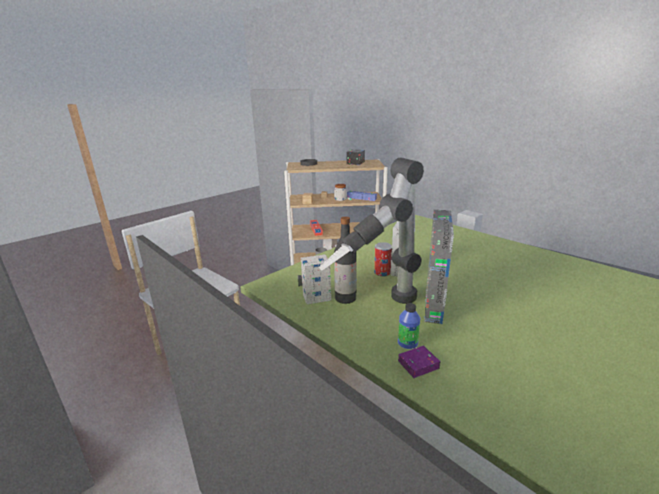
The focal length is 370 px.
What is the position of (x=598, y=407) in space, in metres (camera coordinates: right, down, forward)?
(0.625, 0.372, 0.870)

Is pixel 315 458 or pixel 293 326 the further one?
pixel 293 326

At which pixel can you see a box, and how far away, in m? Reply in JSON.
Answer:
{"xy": [315, 280], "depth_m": 1.263}

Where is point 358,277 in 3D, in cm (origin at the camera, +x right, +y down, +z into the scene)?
(11.4, 11.8, 146.4)

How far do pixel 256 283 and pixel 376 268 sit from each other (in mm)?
467

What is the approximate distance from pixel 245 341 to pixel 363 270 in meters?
0.836

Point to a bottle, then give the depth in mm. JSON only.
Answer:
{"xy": [345, 269], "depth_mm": 1235}

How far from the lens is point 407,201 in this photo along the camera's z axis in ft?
3.509

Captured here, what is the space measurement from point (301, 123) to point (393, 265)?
1.524 metres

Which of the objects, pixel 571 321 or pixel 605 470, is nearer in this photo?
pixel 605 470

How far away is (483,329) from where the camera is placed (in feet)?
3.752

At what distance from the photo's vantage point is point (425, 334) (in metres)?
1.128

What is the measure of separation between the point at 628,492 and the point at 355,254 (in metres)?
0.834

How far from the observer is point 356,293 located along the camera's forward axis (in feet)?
4.283

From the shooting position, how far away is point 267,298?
1334 millimetres

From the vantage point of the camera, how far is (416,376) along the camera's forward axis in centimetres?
96.4

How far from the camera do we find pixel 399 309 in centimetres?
125.5

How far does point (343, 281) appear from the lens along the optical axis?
1256 mm

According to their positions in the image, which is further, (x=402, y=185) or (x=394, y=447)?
(x=402, y=185)
